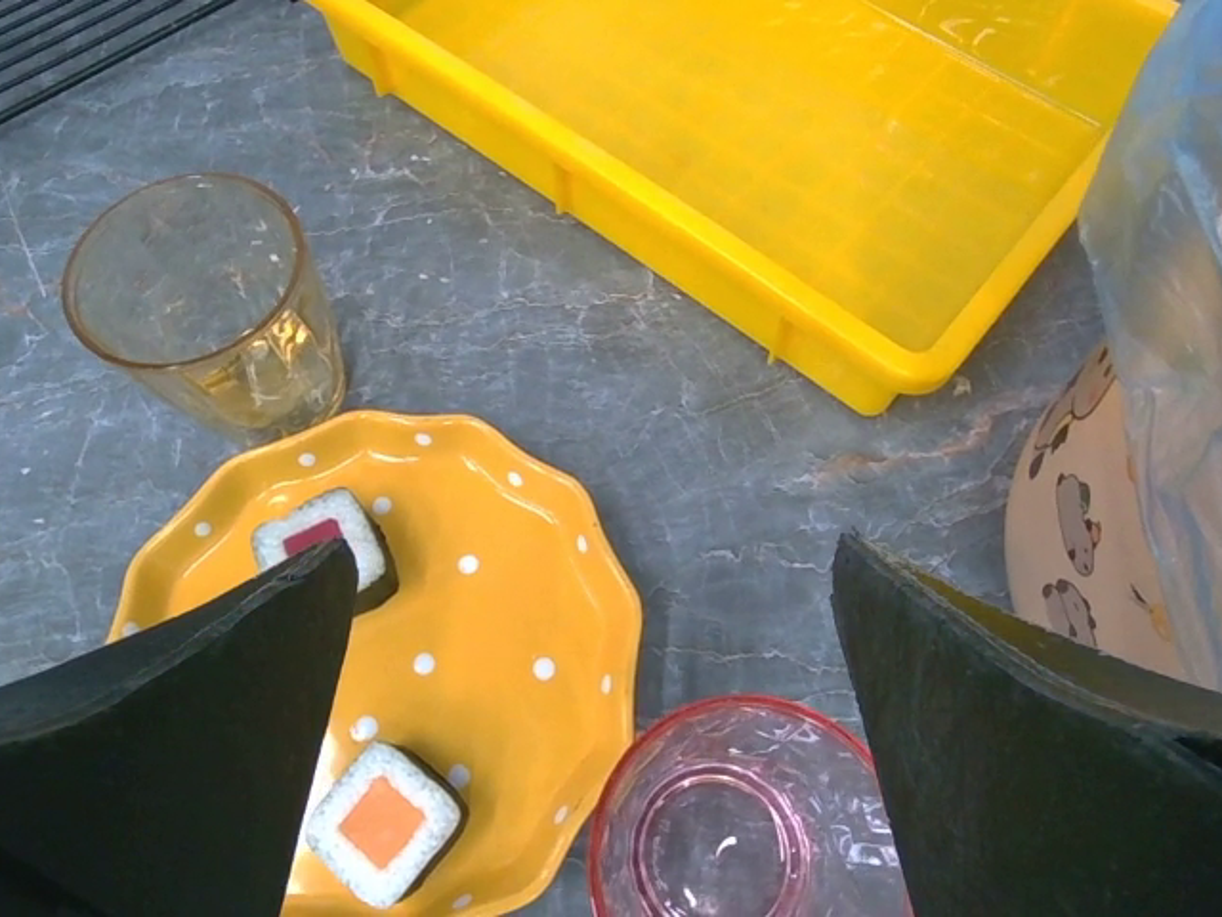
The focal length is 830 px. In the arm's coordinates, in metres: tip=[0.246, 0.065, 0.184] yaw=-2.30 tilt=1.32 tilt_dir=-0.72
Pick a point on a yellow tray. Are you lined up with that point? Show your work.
Yellow tray: pixel (823, 151)
Where the gripper would land if lowered vertically: (605, 697)
Gap right in the picture: about 0.111 m
Gap up in the picture: about 0.268 m
Picture right, in the arm's axes = (cos(yaw), sin(yaw)) = (cos(-2.30), sin(-2.30)) = (-0.666, -0.746)
Picture up, in the arm's axes = (-sin(yaw), cos(yaw)) = (0.746, -0.666)
Move = gap right * picture right + gap up * picture up = 0.111 * (-0.666, -0.746) + 0.268 * (0.746, -0.666) = (0.126, -0.261) m
Target = tip + move = (0.246, 0.065) + (0.126, -0.261) = (0.372, -0.196) m
Length of the move = sqrt(0.126^2 + (-0.261)^2) = 0.290 m
Lined up (within 0.02 m)? 0.290 >= 0.02, so no
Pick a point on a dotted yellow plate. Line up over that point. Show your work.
Dotted yellow plate: pixel (485, 682)
Where the gripper would land if lowered vertically: (605, 697)
Gap right in the picture: about -0.044 m
Gap up in the picture: about 0.006 m
Picture right, in the arm's axes = (cos(yaw), sin(yaw)) = (cos(-2.30), sin(-2.30)) = (-0.666, -0.746)
Picture up, in the arm's axes = (-sin(yaw), cos(yaw)) = (0.746, -0.666)
Move = gap right * picture right + gap up * picture up = -0.044 * (-0.666, -0.746) + 0.006 * (0.746, -0.666) = (0.034, 0.029) m
Target = tip + move = (0.246, 0.065) + (0.034, 0.029) = (0.280, 0.094) m
Length of the move = sqrt(0.034^2 + 0.029^2) = 0.045 m
Already lined up (within 0.02 m)? 0.045 >= 0.02, so no
